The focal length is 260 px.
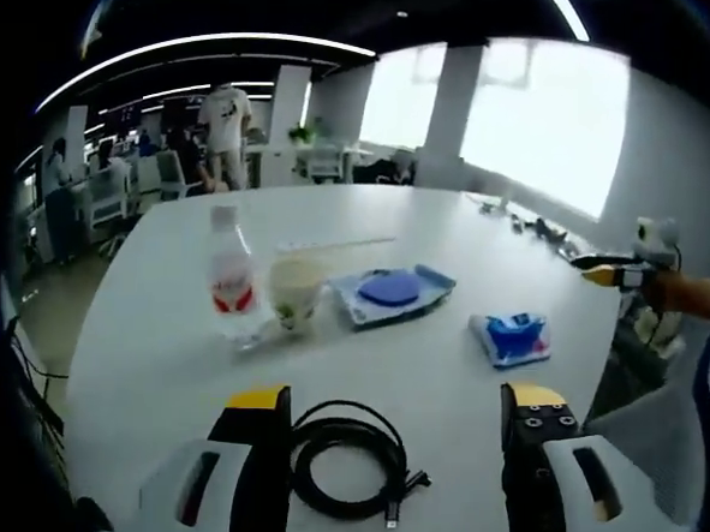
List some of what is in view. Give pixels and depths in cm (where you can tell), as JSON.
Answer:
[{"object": "coiled black cable", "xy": [346, 459]}, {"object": "blue tissue pack", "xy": [511, 336], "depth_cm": 31.9}, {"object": "pale cup", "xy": [297, 291], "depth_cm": 28.8}, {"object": "blue-lidded wipes pack", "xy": [391, 291], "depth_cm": 41.7}, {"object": "white table", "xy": [460, 225], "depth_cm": 85.8}, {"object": "clear water bottle", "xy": [230, 273]}]

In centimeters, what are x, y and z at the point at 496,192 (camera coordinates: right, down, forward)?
(144.9, -79.1, 228.9)

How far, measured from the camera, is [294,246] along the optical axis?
1.813 feet

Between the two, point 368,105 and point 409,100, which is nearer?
point 409,100

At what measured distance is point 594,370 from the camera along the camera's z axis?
0.274 metres

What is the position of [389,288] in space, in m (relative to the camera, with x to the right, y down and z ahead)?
(0.058, 0.038, 0.423)

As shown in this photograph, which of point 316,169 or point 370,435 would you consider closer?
point 370,435

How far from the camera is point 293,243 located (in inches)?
22.23

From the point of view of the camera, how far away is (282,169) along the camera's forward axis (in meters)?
3.027

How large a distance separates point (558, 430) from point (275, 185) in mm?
3385

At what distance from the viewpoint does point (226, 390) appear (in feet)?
0.770

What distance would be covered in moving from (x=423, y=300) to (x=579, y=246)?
49.50 inches

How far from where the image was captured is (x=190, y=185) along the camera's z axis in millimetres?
1818

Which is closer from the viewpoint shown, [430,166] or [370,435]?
[370,435]

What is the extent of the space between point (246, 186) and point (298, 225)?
229.5 cm

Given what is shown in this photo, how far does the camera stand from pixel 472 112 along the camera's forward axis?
2301 millimetres

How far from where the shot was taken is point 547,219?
6.043ft

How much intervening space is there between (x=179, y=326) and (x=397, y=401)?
31.7 cm
